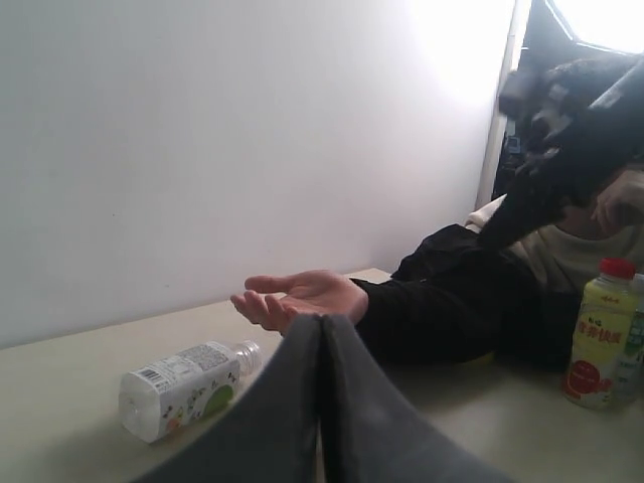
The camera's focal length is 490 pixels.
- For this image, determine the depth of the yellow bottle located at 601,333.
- 62.3 centimeters.
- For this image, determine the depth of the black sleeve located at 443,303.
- 65.0 centimeters.
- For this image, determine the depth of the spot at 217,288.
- 85.6 centimeters.
